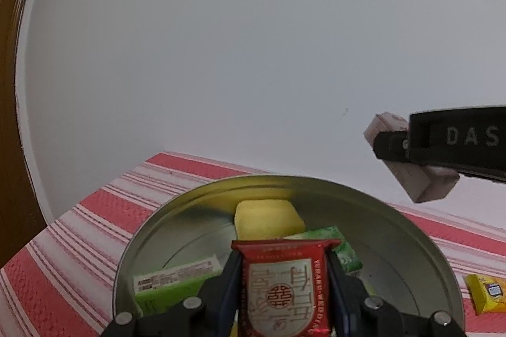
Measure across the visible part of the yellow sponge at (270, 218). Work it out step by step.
Physical size ≈ 7.5 cm
Edges: (234, 220), (300, 218)
Size in the image = √((300 − 234)² + (220 − 218)²) = 66 px
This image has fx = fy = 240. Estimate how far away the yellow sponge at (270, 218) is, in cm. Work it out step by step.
Distance = focal length × physical size / size in the image = 240 × 7.5 / 66 = 27.3 cm
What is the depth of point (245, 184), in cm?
27.5
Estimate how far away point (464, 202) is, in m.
0.376
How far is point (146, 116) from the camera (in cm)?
46.1
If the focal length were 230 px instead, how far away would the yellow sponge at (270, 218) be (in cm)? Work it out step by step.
Distance = focal length × physical size / size in the image = 230 × 7.5 / 66 = 26.1 cm
